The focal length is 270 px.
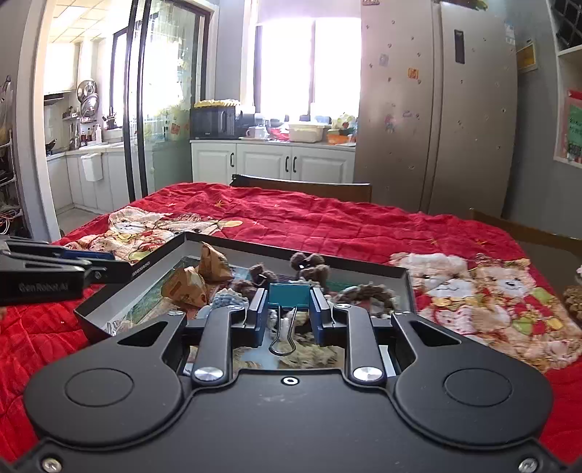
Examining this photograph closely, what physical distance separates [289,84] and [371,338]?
2.439 metres

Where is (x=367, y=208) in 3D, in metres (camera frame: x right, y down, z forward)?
(0.183, -0.048, 0.615)

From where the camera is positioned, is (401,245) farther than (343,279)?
Yes

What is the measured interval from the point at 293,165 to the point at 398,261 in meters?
1.571

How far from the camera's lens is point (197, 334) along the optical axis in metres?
0.082

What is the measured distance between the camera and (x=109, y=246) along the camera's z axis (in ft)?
1.332

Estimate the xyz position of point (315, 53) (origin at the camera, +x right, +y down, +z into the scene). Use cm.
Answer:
(22.3, -148.5, 195.2)

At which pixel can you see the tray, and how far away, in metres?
(409, 287), 0.279 metres

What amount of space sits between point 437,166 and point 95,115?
13.490 feet

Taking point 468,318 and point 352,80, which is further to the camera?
point 352,80

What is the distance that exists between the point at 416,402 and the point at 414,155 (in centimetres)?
144.3

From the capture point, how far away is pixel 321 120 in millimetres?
2022

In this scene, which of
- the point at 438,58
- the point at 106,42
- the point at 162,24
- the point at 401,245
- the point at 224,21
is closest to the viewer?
the point at 401,245

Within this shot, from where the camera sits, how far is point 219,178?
2121mm

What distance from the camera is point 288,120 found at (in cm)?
221.3

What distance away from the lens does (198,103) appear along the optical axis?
2.013 m

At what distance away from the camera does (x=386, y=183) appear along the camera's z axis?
1.371m

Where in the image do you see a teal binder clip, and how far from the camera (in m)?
(288, 294), 0.129 m

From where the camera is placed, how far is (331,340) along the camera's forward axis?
0.306 feet
